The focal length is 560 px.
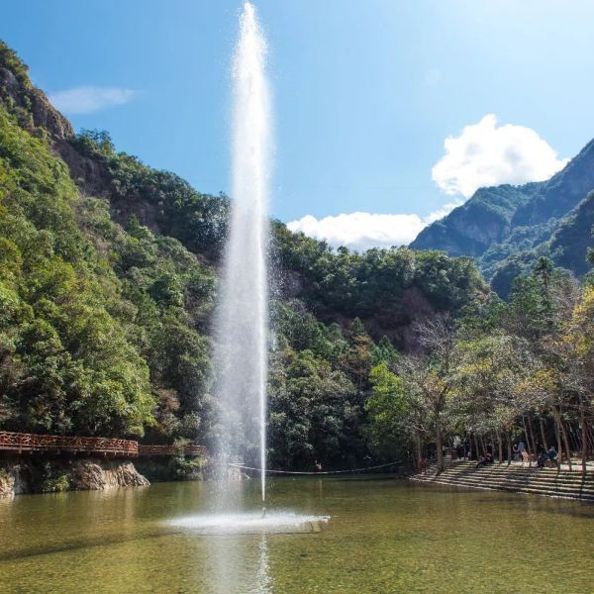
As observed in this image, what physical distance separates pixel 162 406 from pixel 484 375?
26.7 meters

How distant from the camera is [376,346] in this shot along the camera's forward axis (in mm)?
68250

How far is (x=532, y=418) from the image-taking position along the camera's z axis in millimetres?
36906

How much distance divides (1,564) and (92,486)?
23691 mm

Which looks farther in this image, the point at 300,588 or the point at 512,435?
the point at 512,435

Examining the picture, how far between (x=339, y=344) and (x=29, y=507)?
2032 inches

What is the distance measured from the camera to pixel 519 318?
56.3m

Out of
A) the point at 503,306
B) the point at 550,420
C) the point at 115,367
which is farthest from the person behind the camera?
the point at 503,306

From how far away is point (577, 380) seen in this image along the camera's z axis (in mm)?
19953

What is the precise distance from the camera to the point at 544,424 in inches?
1726

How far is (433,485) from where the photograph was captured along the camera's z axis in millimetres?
30000

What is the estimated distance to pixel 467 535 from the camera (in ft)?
40.6

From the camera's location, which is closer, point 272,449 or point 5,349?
point 5,349

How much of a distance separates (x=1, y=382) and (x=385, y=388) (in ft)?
88.2

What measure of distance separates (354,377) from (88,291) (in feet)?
114

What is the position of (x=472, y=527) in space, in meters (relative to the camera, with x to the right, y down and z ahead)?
(4.25, 5.57, 13.55)

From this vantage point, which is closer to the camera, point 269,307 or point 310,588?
point 310,588

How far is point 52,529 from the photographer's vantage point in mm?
14523

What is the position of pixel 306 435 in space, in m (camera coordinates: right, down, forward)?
(0.88, 12.91, 52.34)

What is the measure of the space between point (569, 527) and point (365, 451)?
142ft

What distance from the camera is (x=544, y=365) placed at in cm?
2688

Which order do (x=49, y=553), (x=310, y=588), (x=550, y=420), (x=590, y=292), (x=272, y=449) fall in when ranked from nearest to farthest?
(x=310, y=588), (x=49, y=553), (x=590, y=292), (x=550, y=420), (x=272, y=449)

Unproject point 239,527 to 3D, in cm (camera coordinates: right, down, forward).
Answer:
(-151, 602, 1465)
